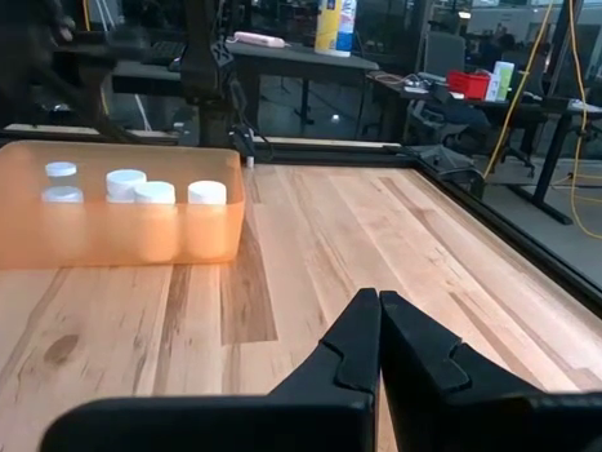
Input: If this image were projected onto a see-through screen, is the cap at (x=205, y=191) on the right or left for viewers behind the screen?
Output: right
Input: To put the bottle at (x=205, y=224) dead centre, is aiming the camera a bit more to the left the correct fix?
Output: yes
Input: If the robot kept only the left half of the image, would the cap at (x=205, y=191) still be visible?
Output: yes
